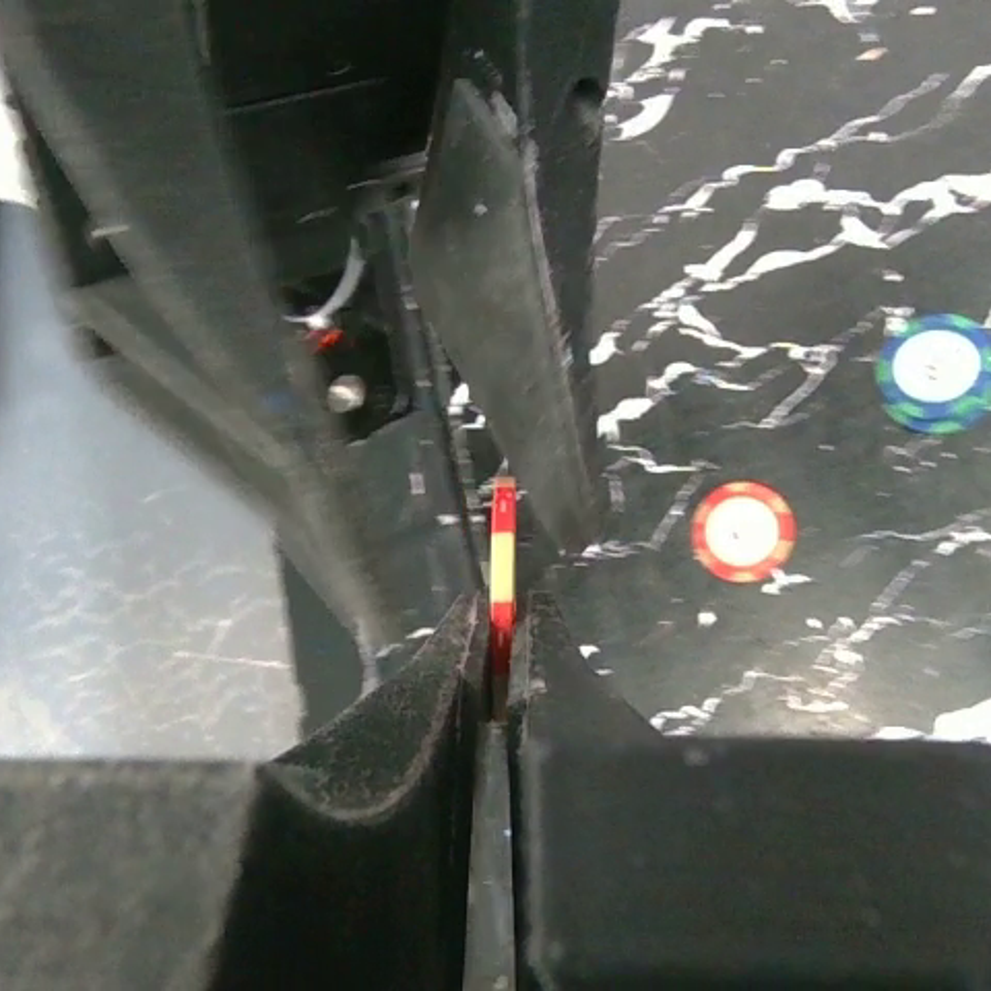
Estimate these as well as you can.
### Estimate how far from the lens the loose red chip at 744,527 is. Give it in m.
0.356m

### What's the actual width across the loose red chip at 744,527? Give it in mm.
42mm

